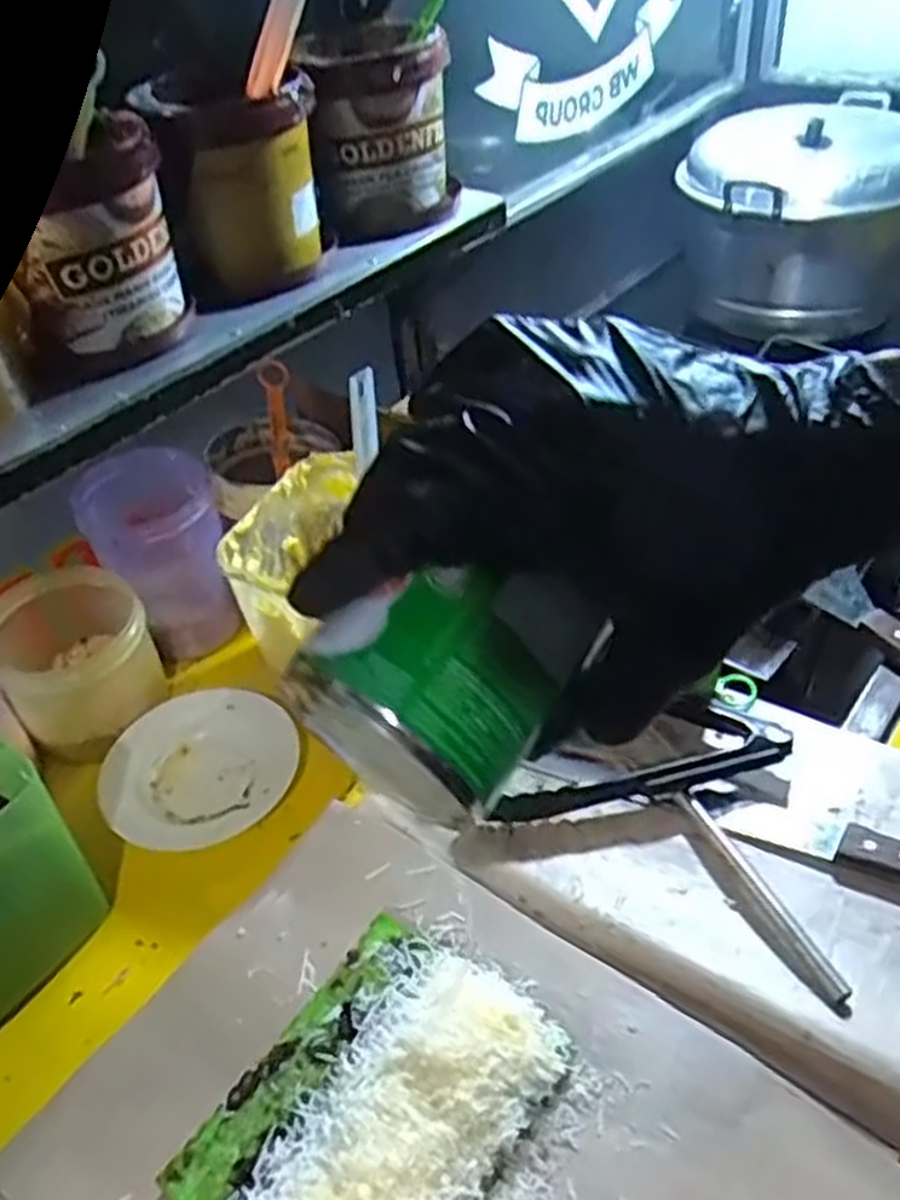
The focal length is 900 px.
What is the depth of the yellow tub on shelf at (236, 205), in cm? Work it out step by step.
Endpoints: (211, 81), (211, 309)
Physical span ≈ 17.2 cm
Span in the image = 309 - 81 = 228 px
Distance from the camera = focal length × physical span / span in the image = 900 × 17.2 / 228 = 67.9 cm
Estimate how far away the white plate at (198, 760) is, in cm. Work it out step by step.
Endpoints: (99, 770), (297, 770)
Physical span ≈ 15.3 cm
Span in the image = 297 - 99 = 198 px
Distance from the camera = focal length × physical span / span in the image = 900 × 15.3 / 198 = 69.5 cm
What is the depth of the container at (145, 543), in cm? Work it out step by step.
Endpoints: (117, 453), (216, 650)
Physical span ≈ 19.3 cm
Span in the image = √((216 - 117)² + (650 - 453)²) = 220 px
Distance from the camera = focal length × physical span / span in the image = 900 × 19.3 / 220 = 79.0 cm
